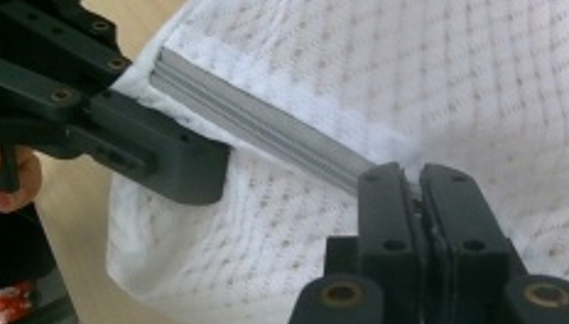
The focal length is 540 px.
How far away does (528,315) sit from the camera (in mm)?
60

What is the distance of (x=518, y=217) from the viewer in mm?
129

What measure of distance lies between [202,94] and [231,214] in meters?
0.031

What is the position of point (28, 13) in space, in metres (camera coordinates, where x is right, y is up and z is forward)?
(-0.067, 0.039, 0.154)

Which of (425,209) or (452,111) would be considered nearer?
(425,209)

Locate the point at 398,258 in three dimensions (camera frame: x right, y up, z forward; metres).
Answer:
(0.016, -0.014, 0.073)

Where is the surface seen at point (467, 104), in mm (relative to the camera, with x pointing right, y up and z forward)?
(51, 16, 143)

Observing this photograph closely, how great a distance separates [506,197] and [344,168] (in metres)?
0.047

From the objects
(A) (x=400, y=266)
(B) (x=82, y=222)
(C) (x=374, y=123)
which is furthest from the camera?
(B) (x=82, y=222)

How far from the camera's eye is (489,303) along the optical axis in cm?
7.1

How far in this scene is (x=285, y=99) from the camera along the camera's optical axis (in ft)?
0.413

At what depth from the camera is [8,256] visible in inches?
57.54

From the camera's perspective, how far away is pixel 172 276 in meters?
0.158

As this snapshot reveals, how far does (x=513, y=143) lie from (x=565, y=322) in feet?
0.287

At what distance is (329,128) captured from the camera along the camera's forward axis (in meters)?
0.125

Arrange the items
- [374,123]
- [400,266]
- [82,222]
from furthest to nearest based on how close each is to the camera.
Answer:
[82,222]
[374,123]
[400,266]

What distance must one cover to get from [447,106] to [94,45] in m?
0.096

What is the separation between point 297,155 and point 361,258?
5.0 centimetres

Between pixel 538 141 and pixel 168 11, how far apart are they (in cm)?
24.0

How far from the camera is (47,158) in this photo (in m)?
0.371

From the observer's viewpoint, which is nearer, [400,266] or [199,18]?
[400,266]

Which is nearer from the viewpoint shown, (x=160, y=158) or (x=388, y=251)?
(x=388, y=251)

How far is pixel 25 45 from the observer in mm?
151
